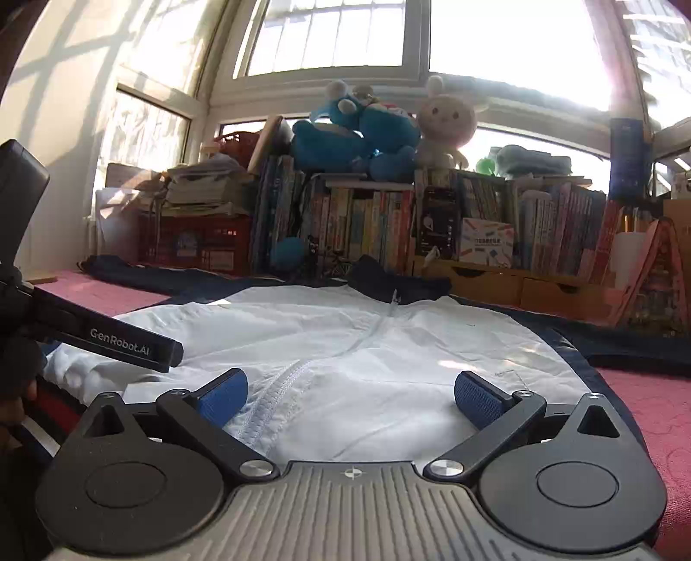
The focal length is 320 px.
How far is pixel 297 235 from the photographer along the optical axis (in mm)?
690

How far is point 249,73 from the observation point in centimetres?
89.3

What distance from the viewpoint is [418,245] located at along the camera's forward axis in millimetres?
661

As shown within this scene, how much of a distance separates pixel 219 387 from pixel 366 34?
108.6 centimetres

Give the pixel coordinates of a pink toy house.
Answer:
(652, 276)

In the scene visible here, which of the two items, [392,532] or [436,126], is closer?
[392,532]

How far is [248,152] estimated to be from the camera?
0.693 m

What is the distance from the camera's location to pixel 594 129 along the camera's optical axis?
0.643 meters

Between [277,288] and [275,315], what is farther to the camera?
[277,288]

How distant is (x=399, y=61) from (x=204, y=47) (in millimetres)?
692

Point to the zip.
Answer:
(277, 393)

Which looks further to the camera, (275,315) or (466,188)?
(466,188)

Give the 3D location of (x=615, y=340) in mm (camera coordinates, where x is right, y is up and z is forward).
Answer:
(375, -61, 348)

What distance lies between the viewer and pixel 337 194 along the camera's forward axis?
2.281 ft

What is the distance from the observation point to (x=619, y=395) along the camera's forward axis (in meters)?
0.206

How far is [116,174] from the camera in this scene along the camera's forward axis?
2.091 ft

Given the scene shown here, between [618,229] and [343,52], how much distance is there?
2.990 ft

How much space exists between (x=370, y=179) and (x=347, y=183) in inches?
2.12

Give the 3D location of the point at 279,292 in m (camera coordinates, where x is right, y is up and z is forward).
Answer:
(-0.106, 0.009, 0.458)
